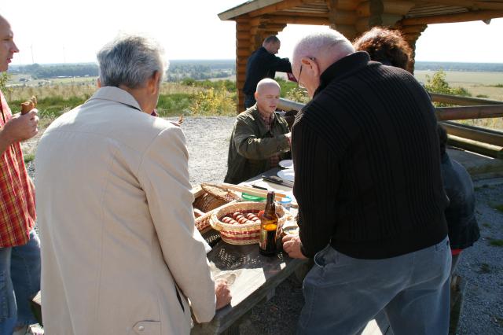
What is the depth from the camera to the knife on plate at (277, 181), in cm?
265.8
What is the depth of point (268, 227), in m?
1.70
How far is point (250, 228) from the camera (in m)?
1.75
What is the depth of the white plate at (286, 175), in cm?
275.0
